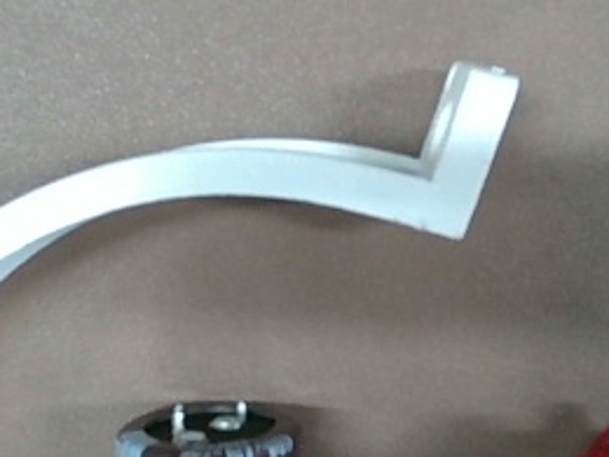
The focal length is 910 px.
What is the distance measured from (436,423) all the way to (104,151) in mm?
77

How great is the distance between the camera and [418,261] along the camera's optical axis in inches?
6.33

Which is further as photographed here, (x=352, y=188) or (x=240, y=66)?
(x=240, y=66)

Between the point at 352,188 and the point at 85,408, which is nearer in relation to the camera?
the point at 352,188

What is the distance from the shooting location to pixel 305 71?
0.159 metres

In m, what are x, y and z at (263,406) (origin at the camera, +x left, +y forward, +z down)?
(0.007, 0.163, 0.032)

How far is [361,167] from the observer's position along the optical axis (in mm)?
134

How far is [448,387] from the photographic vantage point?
162 millimetres

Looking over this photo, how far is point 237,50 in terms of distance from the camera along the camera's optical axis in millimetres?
159

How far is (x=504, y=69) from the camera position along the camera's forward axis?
0.518 ft

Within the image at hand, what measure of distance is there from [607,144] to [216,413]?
8.2cm

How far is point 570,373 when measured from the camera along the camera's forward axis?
6.33 inches

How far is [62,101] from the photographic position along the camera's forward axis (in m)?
0.161

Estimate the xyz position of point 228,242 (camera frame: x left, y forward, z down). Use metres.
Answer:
(0.014, 0.162, 0.002)

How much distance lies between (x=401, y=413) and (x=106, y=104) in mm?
76

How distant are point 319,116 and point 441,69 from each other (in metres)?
0.023

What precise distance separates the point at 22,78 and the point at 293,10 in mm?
50

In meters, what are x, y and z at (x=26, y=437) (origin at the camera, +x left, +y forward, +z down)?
(0.051, 0.166, 0.038)

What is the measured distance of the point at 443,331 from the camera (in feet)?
0.529
